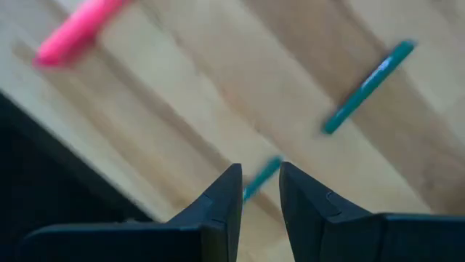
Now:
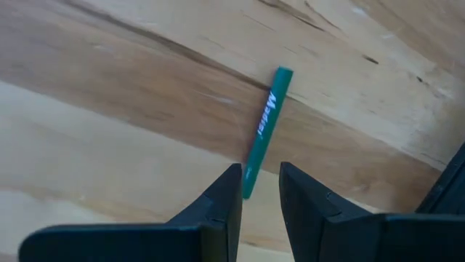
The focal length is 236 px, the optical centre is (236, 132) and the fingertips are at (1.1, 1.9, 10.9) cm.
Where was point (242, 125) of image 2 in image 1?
[354, 75]
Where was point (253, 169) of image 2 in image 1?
[345, 111]
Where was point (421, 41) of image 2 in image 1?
out of view
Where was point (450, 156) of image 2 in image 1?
out of view
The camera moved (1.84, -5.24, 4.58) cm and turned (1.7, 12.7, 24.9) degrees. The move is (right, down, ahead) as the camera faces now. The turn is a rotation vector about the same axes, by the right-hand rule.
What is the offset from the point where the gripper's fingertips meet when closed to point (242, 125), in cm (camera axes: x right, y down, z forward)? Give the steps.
Same point in image 1: (354, 75)
Lens distortion: small
Without the rotation = (354, 75) rotated by (-1.7, -12.7, -24.9) degrees = (265, 55)
Parallax in y = 55 - 125 = -70 px
Pixels from centre = 55 - 132 = -77 px
Depth = (focal length × move down - pixels from centre × move ahead) / parallax = (236 × (-5.24) - (-77) × 4.58) / (-70) = (-1236.64 - (-352.66)) / (-70) = -883.98 / (-70) = 12.6 cm
Right of the camera = (x - centre x) × depth / focal length = (242 - 236) × 12.6 / 236 = 0.3 cm
Down from the camera = (y - centre y) × depth / focal length = (125 - 132) × 12.6 / 236 = -0.4 cm
From the fingertips = (right, down, depth) - fingertips = (0.3, -0.4, 12.6) - (1.1, 1.9, 10.9) = (-0.8, -2.3, 1.7) cm
Between the fingers? no
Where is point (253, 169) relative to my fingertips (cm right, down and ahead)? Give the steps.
Same point in image 1: (345, 111)
Lens distortion: small
Without the rotation = (345, 111) rotated by (-1.7, -12.7, -24.9) degrees = (272, 89)
Parallax in y = 89 - 169 = -80 px
Pixels from centre = 89 - 132 = -43 px
Depth = (focal length × move down - pixels from centre × move ahead) / parallax = (236 × (-5.24) - (-43) × 4.58) / (-80) = (-1236.64 - (-196.94)) / (-80) = -1039.7 / (-80) = 13.0 cm
Right of the camera = (x - centre x) × depth / focal length = (253 - 236) × 13.0 / 236 = 0.9 cm
Down from the camera = (y - centre y) × depth / focal length = (169 - 132) × 13.0 / 236 = 2.0 cm
From the fingertips = (right, down, depth) - fingertips = (0.9, 2.0, 13.0) - (1.1, 1.9, 10.9) = (-0.2, 0.1, 2.1) cm
Between the fingers? no
